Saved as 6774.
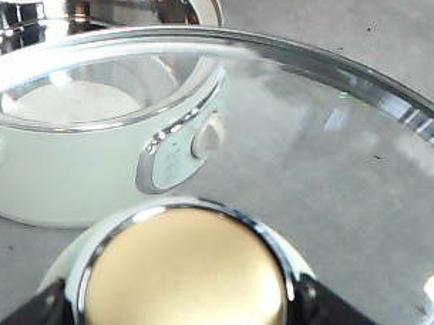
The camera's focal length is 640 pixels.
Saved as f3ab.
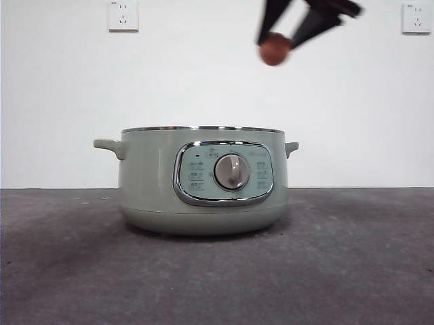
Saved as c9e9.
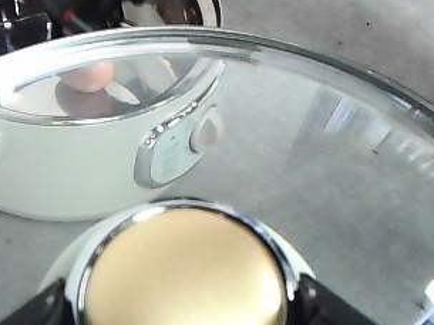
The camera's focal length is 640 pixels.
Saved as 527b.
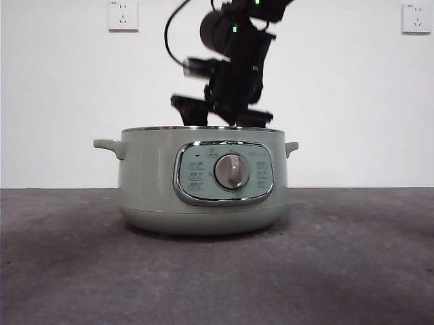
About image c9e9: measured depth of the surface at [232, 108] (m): 0.539
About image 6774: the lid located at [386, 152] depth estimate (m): 0.604
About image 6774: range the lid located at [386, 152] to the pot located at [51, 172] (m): 0.317
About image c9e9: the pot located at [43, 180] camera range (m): 0.446
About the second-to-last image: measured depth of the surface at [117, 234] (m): 0.118
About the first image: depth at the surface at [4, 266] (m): 0.489
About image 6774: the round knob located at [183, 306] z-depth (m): 0.111
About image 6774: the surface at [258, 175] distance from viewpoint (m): 0.572
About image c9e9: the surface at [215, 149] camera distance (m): 0.529
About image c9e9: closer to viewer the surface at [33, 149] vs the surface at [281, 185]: surface at [33, 149]
